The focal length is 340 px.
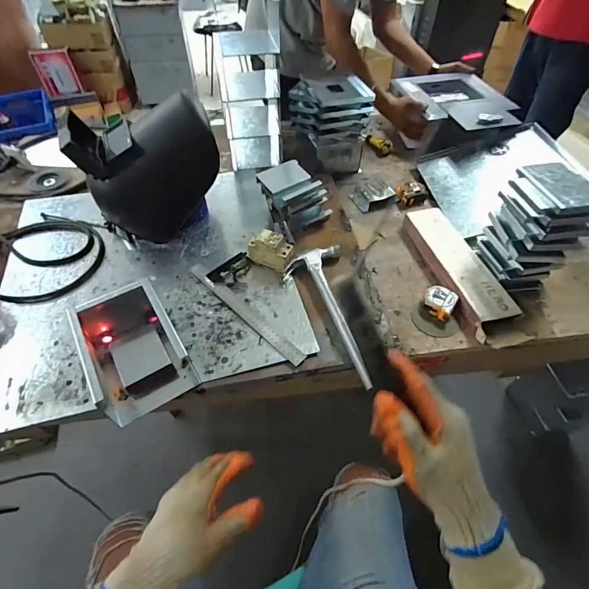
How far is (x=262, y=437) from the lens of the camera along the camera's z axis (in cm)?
111.3

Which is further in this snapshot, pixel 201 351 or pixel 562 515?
pixel 562 515

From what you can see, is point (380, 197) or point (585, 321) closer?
point (585, 321)

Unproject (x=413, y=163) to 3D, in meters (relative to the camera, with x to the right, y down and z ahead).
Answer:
(0.329, -0.362, 0.950)

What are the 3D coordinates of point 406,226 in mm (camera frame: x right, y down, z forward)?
(257, -156, 789)

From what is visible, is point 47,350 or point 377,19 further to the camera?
point 377,19

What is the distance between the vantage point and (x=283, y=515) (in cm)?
104.3

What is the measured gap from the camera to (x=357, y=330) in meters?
0.315

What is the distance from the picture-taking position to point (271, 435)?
1121mm

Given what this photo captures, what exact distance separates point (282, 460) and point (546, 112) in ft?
5.115

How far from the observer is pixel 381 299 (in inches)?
25.35

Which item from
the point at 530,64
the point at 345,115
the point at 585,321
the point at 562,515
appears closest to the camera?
the point at 585,321

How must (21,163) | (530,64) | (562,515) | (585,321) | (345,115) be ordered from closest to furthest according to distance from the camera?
(585,321)
(345,115)
(21,163)
(562,515)
(530,64)

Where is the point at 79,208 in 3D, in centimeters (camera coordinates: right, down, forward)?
(-50.8, -20.3, 81.2)

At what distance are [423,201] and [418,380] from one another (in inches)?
25.14

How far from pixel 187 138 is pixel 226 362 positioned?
0.412 m

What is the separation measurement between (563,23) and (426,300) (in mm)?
1245

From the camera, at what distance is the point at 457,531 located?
0.314 m

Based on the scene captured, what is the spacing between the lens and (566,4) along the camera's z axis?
3.710 feet

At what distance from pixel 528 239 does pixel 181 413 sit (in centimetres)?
114.6

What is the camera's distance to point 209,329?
0.611 meters

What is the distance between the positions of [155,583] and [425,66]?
1.417 metres

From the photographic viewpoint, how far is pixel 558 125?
1281mm
